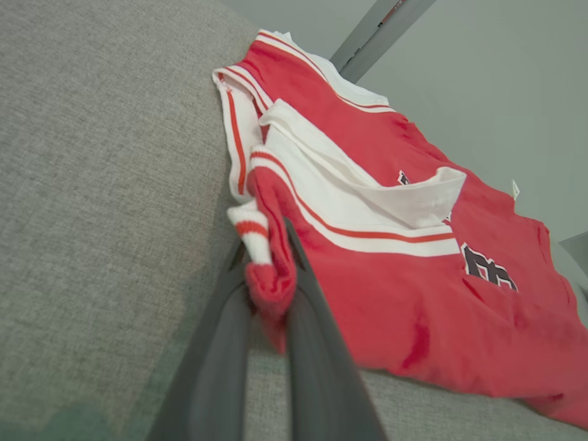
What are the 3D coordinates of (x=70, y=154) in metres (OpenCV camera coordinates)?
(-0.084, -0.025, 0.103)

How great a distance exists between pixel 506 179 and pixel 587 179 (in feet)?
0.691

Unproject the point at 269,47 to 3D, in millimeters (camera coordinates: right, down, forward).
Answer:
(-17, -125, 212)

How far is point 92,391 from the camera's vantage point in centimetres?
8.0

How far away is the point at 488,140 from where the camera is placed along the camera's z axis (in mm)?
728

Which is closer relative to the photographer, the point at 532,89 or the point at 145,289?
the point at 145,289

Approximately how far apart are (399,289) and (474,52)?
611 millimetres

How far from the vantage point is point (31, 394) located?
7.1cm

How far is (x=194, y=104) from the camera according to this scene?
0.506ft

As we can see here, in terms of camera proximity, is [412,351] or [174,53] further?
[174,53]

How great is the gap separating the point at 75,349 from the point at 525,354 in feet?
0.799

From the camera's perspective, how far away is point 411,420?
145mm

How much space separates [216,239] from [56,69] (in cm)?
10.2

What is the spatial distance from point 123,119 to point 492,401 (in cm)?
25.0

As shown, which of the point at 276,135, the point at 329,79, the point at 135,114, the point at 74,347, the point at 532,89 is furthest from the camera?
the point at 532,89

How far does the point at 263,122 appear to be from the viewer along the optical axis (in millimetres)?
163

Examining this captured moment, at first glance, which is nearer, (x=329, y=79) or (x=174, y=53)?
(x=174, y=53)

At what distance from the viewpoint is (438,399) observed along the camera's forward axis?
0.161m

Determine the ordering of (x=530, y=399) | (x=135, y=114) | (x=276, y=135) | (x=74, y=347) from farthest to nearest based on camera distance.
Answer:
1. (x=530, y=399)
2. (x=276, y=135)
3. (x=135, y=114)
4. (x=74, y=347)

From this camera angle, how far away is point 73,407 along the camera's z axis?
7.6 cm

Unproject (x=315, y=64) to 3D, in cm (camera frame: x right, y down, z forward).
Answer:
(1.7, -12.6, 24.2)

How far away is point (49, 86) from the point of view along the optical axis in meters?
0.109

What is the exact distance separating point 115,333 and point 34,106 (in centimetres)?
9.3
